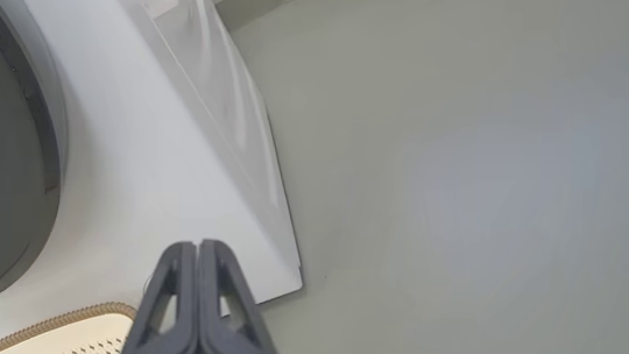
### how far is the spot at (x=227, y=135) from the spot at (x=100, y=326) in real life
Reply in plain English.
Estimated: 23.1 centimetres.

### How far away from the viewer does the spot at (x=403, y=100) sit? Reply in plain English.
I'd estimate 78.0 centimetres.

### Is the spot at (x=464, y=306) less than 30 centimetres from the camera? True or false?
False.

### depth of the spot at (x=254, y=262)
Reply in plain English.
Estimated at 55.6 centimetres.

